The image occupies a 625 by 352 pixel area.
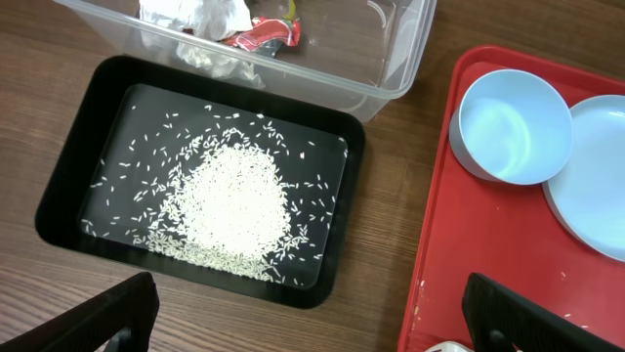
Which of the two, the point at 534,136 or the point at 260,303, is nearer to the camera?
the point at 260,303

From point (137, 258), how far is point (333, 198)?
8.07 inches

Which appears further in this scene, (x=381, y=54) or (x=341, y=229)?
(x=381, y=54)

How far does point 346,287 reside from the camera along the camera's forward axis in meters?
0.323

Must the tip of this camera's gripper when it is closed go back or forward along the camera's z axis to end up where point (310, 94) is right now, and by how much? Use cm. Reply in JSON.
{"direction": "forward", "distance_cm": 20.2}

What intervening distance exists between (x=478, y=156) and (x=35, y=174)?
471 mm

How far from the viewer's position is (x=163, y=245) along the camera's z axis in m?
0.317

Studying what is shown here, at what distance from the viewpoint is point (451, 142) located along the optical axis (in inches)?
13.48

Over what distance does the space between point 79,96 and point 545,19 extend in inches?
22.15

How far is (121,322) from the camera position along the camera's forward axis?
78 mm

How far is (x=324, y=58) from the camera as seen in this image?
36.6 cm

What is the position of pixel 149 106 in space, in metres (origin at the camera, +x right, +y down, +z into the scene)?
(-0.176, -0.077, 0.340)

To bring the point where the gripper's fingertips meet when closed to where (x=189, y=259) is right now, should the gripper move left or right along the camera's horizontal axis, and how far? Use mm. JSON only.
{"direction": "left", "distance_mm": 122}

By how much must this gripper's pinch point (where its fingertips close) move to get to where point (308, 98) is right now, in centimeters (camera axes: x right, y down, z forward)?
(-0.4, -11.1, 21.6)

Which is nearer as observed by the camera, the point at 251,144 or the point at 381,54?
the point at 251,144

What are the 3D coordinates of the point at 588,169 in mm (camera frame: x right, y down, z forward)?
(315, -9, 358)

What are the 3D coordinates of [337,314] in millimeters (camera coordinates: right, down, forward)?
(24, 138, 318)

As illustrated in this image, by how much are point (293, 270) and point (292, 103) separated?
16.8 centimetres

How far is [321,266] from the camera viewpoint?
32.3 centimetres

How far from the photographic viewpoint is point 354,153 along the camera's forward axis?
33.6cm

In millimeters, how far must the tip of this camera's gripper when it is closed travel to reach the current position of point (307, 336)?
249

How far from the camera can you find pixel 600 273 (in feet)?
1.116

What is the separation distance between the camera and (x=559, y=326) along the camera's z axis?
0.206 feet

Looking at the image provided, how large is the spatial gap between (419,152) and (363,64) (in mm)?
120

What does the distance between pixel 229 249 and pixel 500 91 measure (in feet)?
1.104
